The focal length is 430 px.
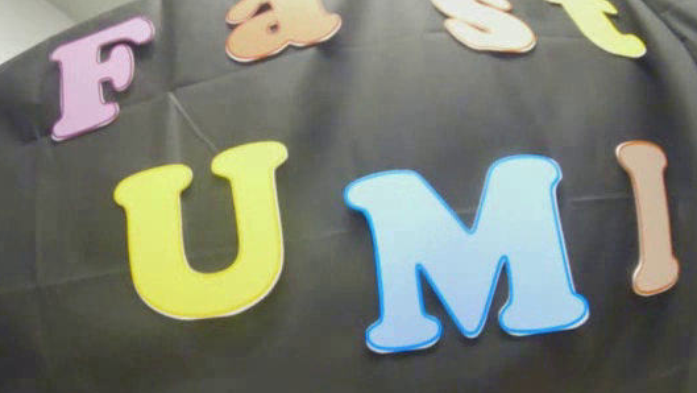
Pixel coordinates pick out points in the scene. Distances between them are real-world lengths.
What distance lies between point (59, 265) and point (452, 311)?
787 millimetres

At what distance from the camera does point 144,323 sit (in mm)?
662

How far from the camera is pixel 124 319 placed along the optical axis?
670 millimetres

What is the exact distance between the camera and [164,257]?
2.329 ft

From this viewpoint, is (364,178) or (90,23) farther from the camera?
(90,23)

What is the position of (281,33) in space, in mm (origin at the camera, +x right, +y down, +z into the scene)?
(-112, -395, 823)

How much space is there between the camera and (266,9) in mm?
862

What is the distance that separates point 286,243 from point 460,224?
29.5 centimetres

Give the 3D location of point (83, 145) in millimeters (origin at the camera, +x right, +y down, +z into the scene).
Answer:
(-574, -169, 820)

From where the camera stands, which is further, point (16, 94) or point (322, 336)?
point (16, 94)

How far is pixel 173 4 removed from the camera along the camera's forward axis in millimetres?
888

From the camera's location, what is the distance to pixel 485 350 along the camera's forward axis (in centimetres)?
63.2

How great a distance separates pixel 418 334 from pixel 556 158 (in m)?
0.447

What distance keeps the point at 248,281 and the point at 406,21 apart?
67.7cm

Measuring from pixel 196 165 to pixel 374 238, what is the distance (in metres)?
0.363

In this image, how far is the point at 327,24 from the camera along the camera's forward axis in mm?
824

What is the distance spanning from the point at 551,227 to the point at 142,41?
99.0 cm

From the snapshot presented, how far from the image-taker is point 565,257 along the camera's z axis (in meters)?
0.671

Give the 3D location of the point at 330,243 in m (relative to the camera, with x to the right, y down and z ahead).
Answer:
(-0.031, 0.089, 0.704)

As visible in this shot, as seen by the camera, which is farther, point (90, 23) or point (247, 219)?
point (90, 23)

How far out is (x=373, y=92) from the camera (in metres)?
0.771
